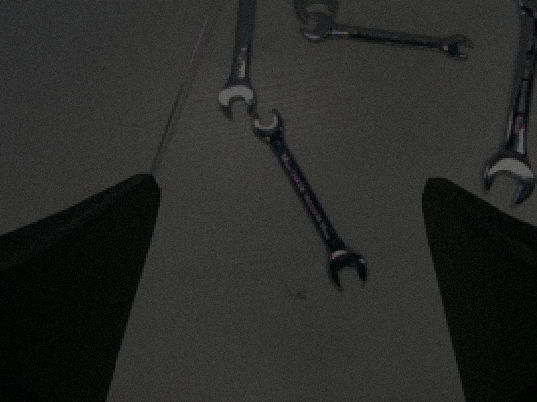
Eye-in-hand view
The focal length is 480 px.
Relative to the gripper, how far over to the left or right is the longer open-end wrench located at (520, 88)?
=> Right by 6.6in
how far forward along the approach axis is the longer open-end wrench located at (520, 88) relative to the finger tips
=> ~6.8in
